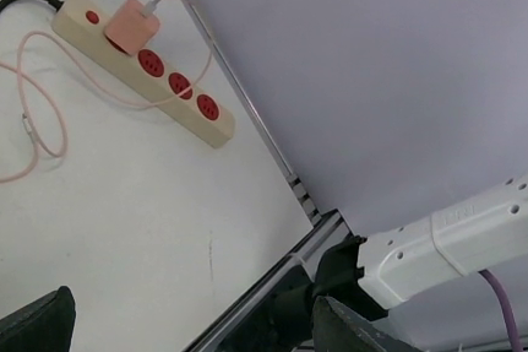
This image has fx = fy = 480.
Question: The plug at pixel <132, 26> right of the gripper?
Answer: No

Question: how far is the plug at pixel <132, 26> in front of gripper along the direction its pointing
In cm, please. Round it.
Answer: 42 cm

